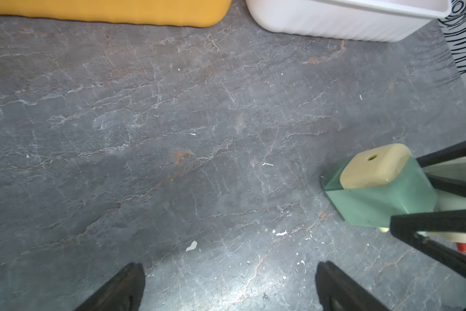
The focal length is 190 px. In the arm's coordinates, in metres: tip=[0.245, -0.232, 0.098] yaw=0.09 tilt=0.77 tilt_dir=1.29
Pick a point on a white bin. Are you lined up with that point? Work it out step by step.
White bin: at (368, 18)
Where the gripper would land if it went straight down: (197, 243)
Gap right in the picture ≈ 0.214 m
Gap up in the picture ≈ 0.269 m
Picture right, in the arm's axes = (cos(yaw), sin(yaw)) = (cos(0.09), sin(0.09)) = (0.996, 0.090)
Picture up, in the arm's axes = (-sin(yaw), cos(yaw)) = (-0.090, 0.996)
Move = gap right · picture right + gap up · picture up = 0.214 · (0.996, 0.090) + 0.269 · (-0.090, 0.996) = (0.189, 0.287) m
New position = tip + move = (0.245, -0.232) + (0.189, 0.287) = (0.434, 0.055) m
Length of the move = √(0.189² + 0.287²) = 0.344 m
Lined up (within 0.02 m)? 0.344 ≥ 0.02, so no
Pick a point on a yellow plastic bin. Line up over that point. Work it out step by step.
Yellow plastic bin: at (198, 11)
Where the gripper would land if it went straight down: (197, 243)
Gap right in the picture ≈ -0.013 m
Gap up in the picture ≈ 0.218 m
Picture right, in the arm's axes = (cos(yaw), sin(yaw)) = (cos(0.09), sin(0.09)) = (0.996, 0.090)
Picture up, in the arm's axes = (-sin(yaw), cos(yaw)) = (-0.090, 0.996)
Move = gap right · picture right + gap up · picture up = -0.013 · (0.996, 0.090) + 0.218 · (-0.090, 0.996) = (-0.033, 0.216) m
New position = tip + move = (0.245, -0.232) + (-0.033, 0.216) = (0.212, -0.016) m
Length of the move = √((-0.033)² + 0.216²) = 0.219 m
Already lined up (within 0.02 m)? 0.219 ≥ 0.02, so no
